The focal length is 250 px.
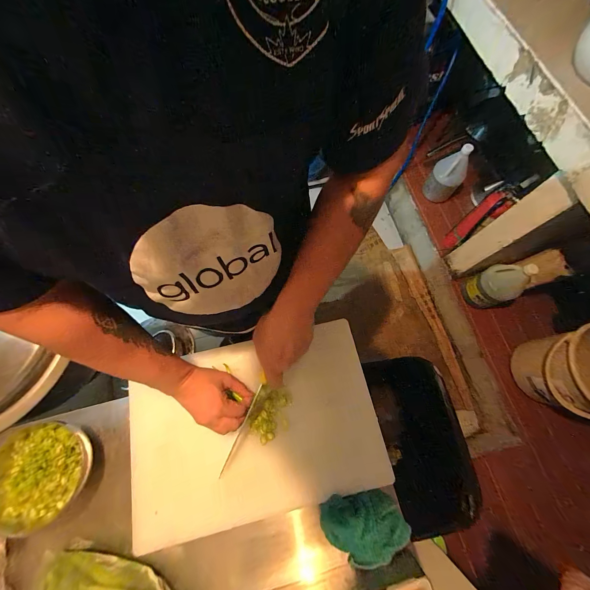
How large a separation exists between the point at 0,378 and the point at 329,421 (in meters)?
0.636

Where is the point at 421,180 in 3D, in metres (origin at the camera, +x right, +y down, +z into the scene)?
(0.688, -0.623, 1.365)

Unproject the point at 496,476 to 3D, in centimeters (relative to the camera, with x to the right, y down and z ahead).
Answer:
(80.5, 72.6, 100.4)

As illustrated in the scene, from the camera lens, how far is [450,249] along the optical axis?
3.782 ft

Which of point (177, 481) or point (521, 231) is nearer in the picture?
point (177, 481)

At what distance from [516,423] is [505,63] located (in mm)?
1264

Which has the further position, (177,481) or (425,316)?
(425,316)

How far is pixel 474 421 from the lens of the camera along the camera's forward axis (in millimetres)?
1174

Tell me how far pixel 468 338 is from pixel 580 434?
53.3 cm

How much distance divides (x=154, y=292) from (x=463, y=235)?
1.234 meters

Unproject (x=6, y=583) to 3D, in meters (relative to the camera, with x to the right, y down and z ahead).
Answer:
(-0.458, 0.458, 0.398)

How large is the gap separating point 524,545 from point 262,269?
1.338 m

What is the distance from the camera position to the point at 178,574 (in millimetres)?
447

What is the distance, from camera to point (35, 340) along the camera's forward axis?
25.9 cm

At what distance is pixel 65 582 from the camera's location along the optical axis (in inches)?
14.59

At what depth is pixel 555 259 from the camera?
0.891m

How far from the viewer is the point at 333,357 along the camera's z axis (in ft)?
1.797

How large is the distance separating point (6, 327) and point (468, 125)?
1774 millimetres

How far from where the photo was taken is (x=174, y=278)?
25.3 centimetres

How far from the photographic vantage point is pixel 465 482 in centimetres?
68.1

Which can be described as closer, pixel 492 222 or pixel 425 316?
pixel 492 222

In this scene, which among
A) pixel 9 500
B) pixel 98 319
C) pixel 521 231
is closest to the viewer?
pixel 98 319

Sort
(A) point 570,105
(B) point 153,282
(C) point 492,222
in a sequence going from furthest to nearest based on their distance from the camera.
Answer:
(C) point 492,222
(A) point 570,105
(B) point 153,282
